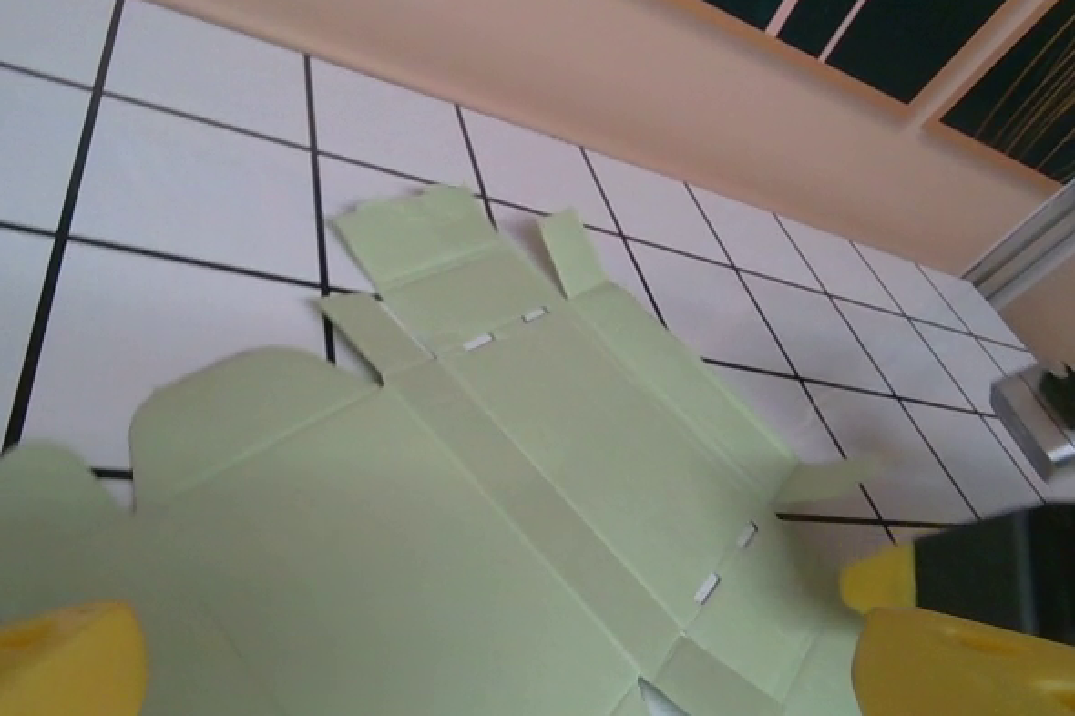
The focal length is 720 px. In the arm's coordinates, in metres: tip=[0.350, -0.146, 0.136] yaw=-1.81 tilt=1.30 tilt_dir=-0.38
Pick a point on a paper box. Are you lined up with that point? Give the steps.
Paper box: pixel (511, 538)
Where the gripper would land if lowered straight down: below the picture
Offset right in the picture: about 0.068 m
Offset up in the picture: about 0.108 m
Picture right, in the arm's axes = (cos(yaw), sin(yaw)) = (cos(-1.81), sin(-1.81)) = (-0.237, -0.972)
Picture up, in the arm's axes = (-sin(yaw), cos(yaw)) = (0.972, -0.237)
Move = offset right * picture right + offset up * picture up = 0.068 * (-0.237, -0.972) + 0.108 * (0.972, -0.237) = (0.089, -0.092) m
Target = tip + move = (0.350, -0.146) + (0.089, -0.092) = (0.439, -0.238) m
Length of the move = sqrt(0.089^2 + (-0.092)^2) = 0.128 m
Lined up (within 0.02 m)? 0.128 >= 0.02, so no
